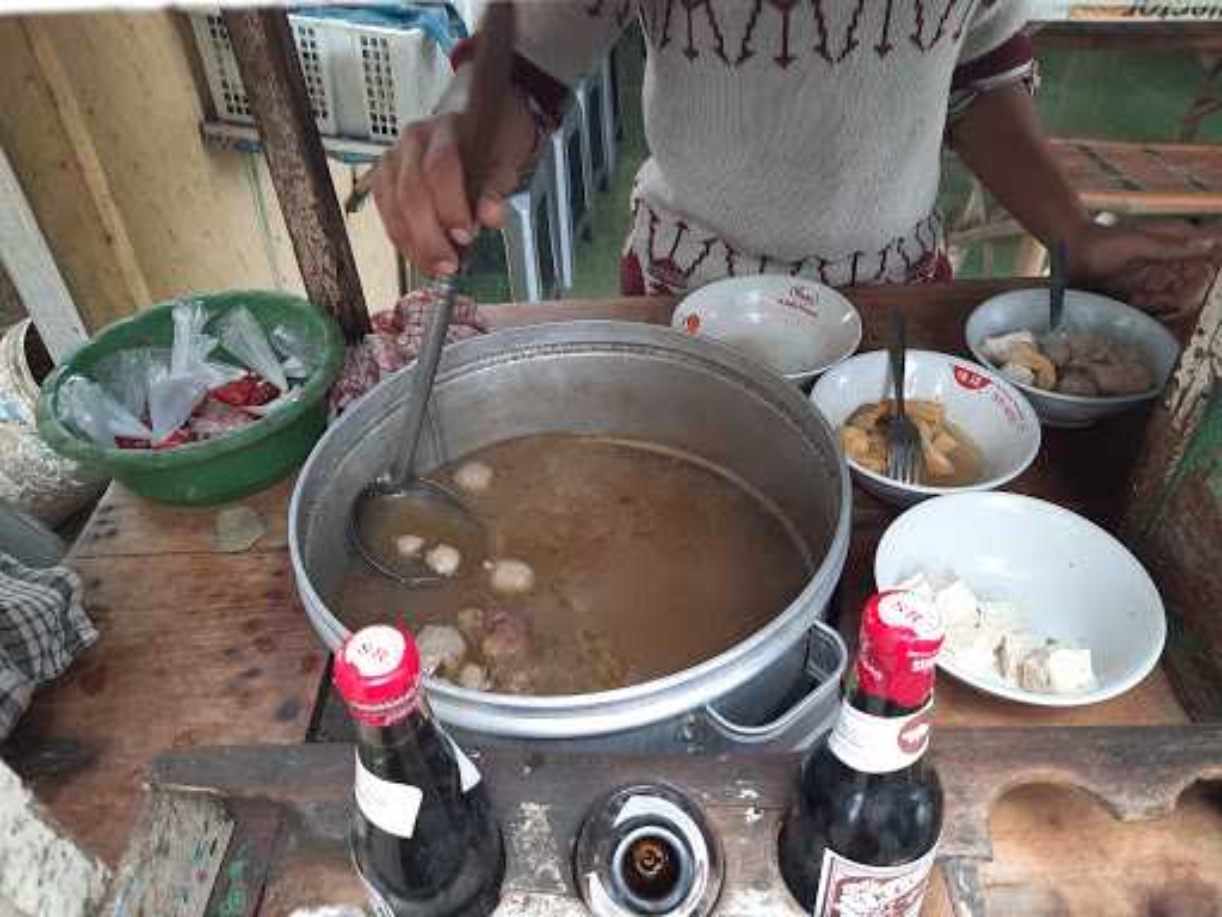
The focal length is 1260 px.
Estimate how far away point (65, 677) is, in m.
0.833
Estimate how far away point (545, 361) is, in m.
0.919
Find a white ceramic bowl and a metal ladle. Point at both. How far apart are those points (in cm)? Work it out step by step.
White ceramic bowl: pixel (1039, 581), depth: about 84.4 cm
Metal ladle: pixel (406, 478), depth: about 89.0 cm
Gap across the image: about 43.6 cm
Depth gap = 89.0 - 84.4 = 4.6 cm
Straight-line distance = sqrt(gap across the image^2 + depth gap^2) = sqrt(43.6^2 + 4.6^2) = 43.8 cm
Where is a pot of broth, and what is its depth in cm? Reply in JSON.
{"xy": [600, 543], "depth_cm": 89.7}
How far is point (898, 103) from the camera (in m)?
1.088
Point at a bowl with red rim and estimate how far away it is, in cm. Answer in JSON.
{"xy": [963, 411], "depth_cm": 97.6}
